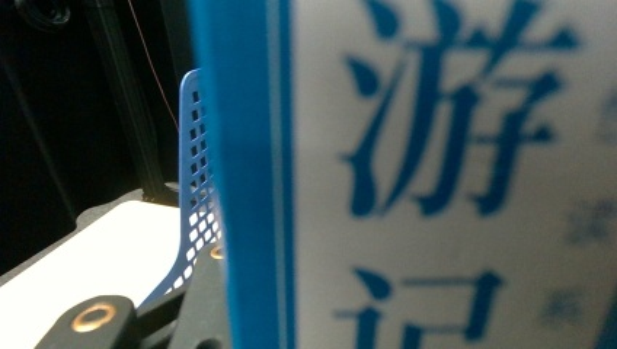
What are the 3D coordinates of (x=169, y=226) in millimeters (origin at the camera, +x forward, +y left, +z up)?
(546, 240, -90)

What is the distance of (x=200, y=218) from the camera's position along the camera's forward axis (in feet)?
1.25

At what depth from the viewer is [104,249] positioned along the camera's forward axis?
49.4cm

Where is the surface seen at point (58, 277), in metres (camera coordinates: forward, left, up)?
(0.445, 0.353, -0.146)

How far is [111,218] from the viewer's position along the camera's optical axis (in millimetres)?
565

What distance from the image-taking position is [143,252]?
1.600 feet

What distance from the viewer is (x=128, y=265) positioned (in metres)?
0.46

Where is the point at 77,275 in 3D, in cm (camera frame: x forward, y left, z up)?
(44.6, 32.7, -14.4)

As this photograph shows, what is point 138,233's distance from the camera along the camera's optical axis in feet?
1.74

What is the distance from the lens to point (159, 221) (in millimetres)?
556

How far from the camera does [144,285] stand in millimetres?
431

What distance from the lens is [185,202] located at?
1.162ft

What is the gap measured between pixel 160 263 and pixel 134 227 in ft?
0.39
